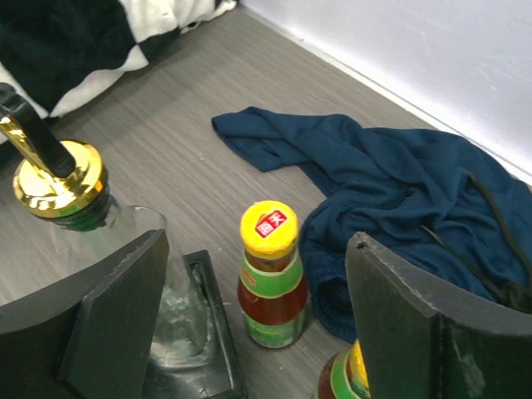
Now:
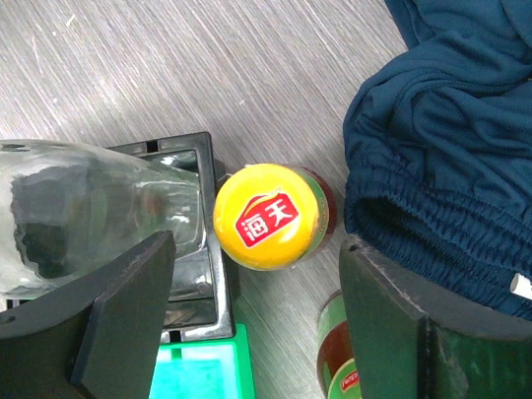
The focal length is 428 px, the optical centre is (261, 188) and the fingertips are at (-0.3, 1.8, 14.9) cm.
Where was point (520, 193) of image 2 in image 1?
[426, 266]
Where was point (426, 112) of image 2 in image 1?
[349, 227]
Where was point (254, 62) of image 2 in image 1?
[225, 222]
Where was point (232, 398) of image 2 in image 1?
out of view
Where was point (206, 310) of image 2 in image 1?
[222, 385]
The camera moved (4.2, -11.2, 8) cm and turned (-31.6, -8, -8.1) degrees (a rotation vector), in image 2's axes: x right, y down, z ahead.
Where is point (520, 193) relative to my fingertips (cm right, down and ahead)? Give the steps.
Same point in image 1: (426, 266)
Lens distortion: small
Corrected for the turn = (426, 266) rotated by (31.6, 8, 8.1) degrees = (512, 50)
Parallax in y = 50 - 193 = -143 px
Pixels from centre = 50 - 188 = -138 px
Depth = (focal length × move down - pixels from centre × move ahead) / parallax = (428 × (-11.2) - (-138) × 8) / (-143) = (-4793.6 - (-1104)) / (-143) = -3689.6 / (-143) = 25.8 cm
Right of the camera ≈ 15.8 cm
Down from the camera ≈ 0.3 cm
Offset = (right, down, depth) - fingertips = (15.8, 0.3, 25.8) - (-0.3, 1.8, 14.9) = (16.1, -1.5, 10.9) cm
Would the fingertips close on that exact spot? no
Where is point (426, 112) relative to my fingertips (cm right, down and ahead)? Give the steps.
Same point in image 1: (349, 227)
Lens distortion: small
Corrected for the turn = (349, 227) rotated by (31.6, 8, 8.1) degrees = (439, -8)
Parallax in y = -8 - 112 = -120 px
Pixels from centre = -8 - 188 = -196 px
Depth = (focal length × move down - pixels from centre × move ahead) / parallax = (428 × (-11.2) - (-196) × 8) / (-120) = (-4793.6 - (-1568)) / (-120) = -3225.6 / (-120) = 26.9 cm
Right of the camera = (x - centre x) × depth / focal length = (426 - 261) × 26.9 / 428 = 10.4 cm
Down from the camera = (y - centre y) × depth / focal length = (112 - 188) × 26.9 / 428 = -4.8 cm
Offset = (right, down, depth) - fingertips = (10.4, -4.8, 26.9) - (-0.3, 1.8, 14.9) = (10.7, -6.6, 12.0) cm
Would the fingertips close on that exact spot? no
